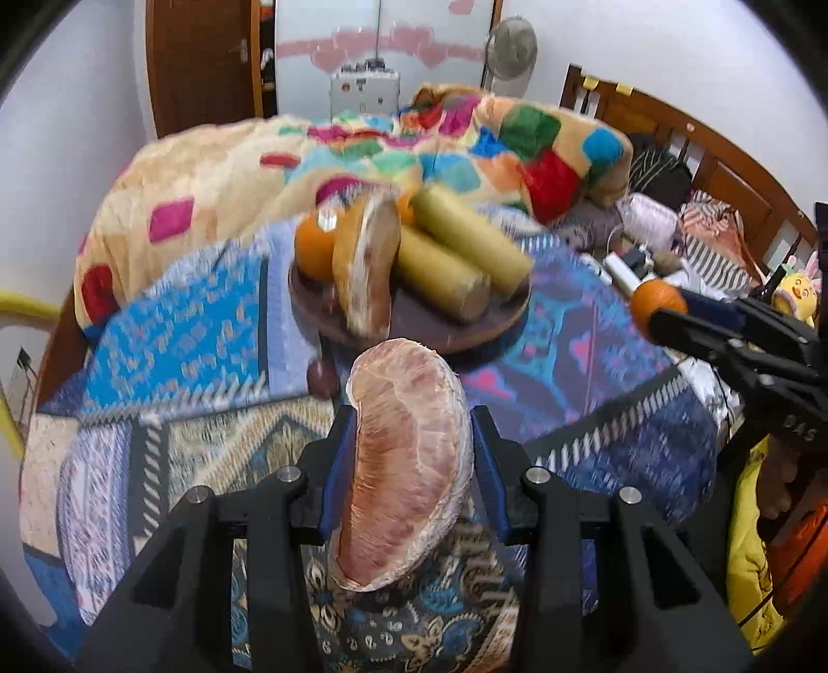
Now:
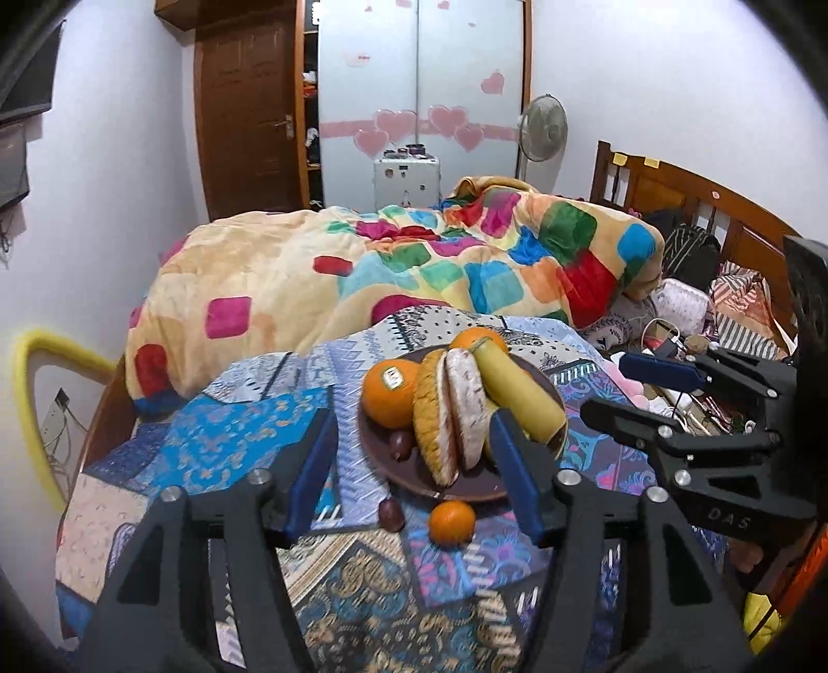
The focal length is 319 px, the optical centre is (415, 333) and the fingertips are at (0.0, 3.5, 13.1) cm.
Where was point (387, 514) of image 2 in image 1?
[317, 377]
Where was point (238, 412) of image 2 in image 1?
[168, 294]
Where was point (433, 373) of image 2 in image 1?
[362, 211]
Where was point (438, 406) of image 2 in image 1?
[358, 237]
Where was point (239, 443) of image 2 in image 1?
[166, 325]
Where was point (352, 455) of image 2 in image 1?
[283, 316]
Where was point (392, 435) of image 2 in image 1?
[325, 287]
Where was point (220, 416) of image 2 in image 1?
[152, 304]
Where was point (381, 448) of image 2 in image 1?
[313, 302]
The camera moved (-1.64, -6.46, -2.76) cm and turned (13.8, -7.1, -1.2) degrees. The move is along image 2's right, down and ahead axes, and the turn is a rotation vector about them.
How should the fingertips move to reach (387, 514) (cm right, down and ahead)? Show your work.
In image 1: (317, 377)
Lens distortion: too large to triangulate
Estimated depth ≈ 20.5 cm
Right of the camera ≈ -2.0 cm
Down from the camera ≈ 13.2 cm
From the fingertips = (right, down, depth) − fingertips = (-2.0, 13.2, 20.5) − (0.0, 3.5, 13.1) = (-2.0, 9.7, 7.4) cm
Between the fingers? no
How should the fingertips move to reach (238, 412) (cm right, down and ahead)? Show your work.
In image 1: (168, 294)
Lens distortion: too large to triangulate
Estimated depth ≈ 29.0 cm
Right of the camera ≈ -18.6 cm
Down from the camera ≈ 8.3 cm
From the fingertips = (right, down, depth) − fingertips = (-18.6, 8.3, 29.0) − (0.0, 3.5, 13.1) = (-18.6, 4.8, 15.9) cm
Between the fingers? no
